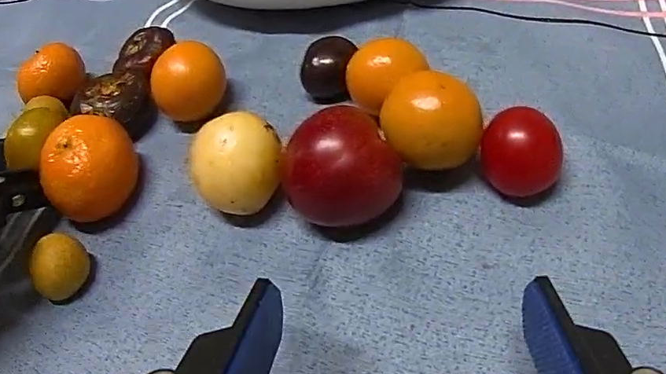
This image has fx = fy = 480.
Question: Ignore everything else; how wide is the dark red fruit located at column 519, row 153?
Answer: 0.030 meters

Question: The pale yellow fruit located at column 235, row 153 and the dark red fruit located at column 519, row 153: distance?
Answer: 0.099 meters

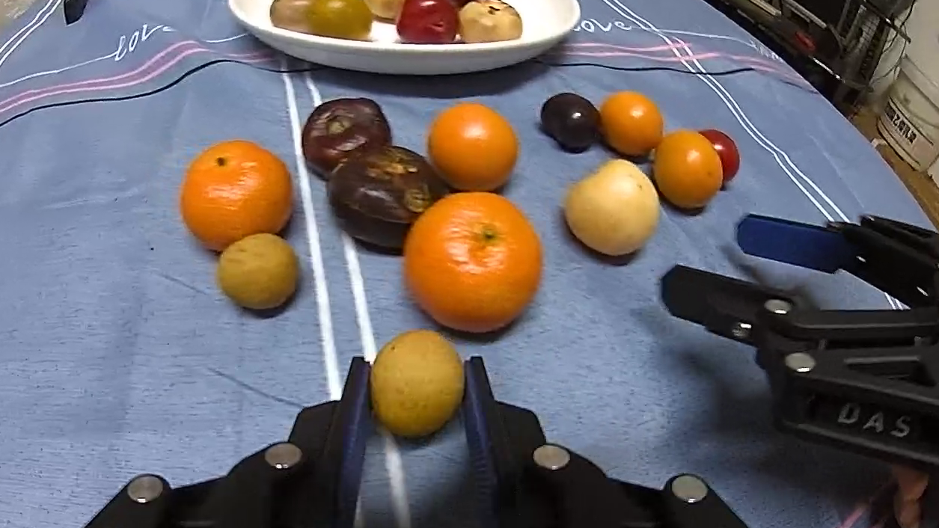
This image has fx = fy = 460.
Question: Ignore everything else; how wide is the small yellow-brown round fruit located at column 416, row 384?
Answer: 0.023 meters

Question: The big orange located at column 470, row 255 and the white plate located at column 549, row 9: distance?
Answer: 0.273 meters

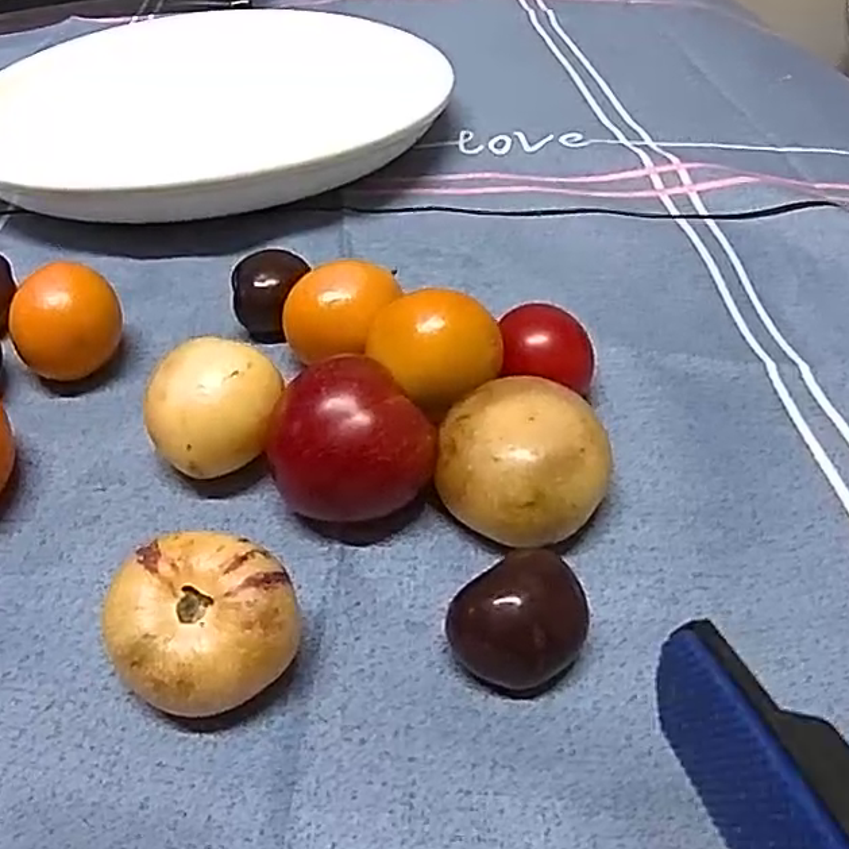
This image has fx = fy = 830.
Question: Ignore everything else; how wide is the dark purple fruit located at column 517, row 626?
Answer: 0.030 meters

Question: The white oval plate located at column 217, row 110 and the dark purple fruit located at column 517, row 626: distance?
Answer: 0.347 meters

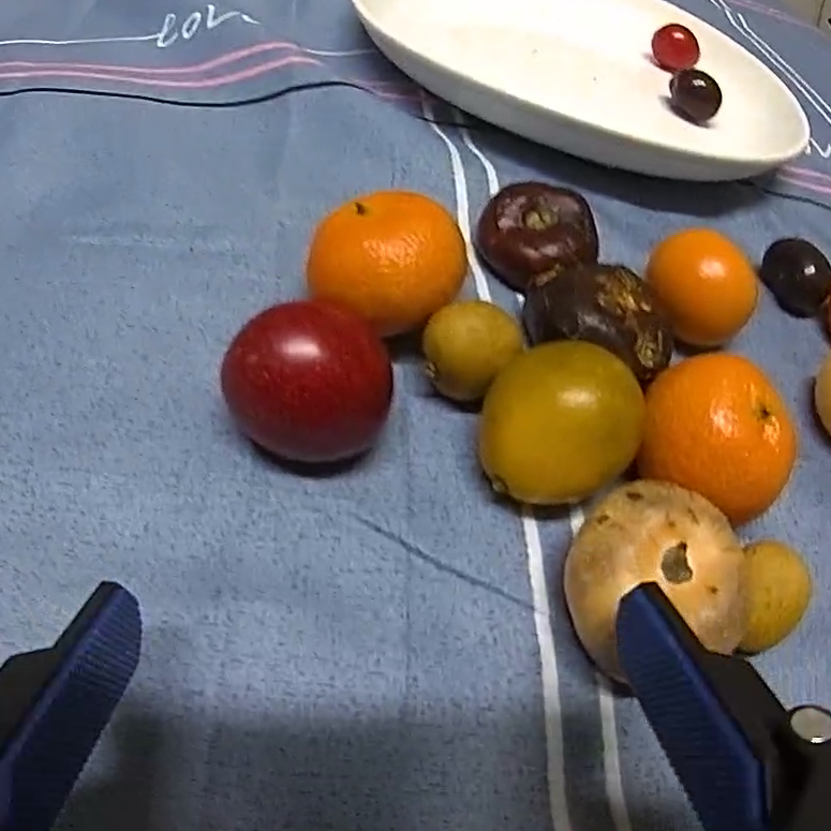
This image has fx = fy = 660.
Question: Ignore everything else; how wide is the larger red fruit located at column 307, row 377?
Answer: 0.039 meters

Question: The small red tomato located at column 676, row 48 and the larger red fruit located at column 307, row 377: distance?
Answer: 0.330 meters

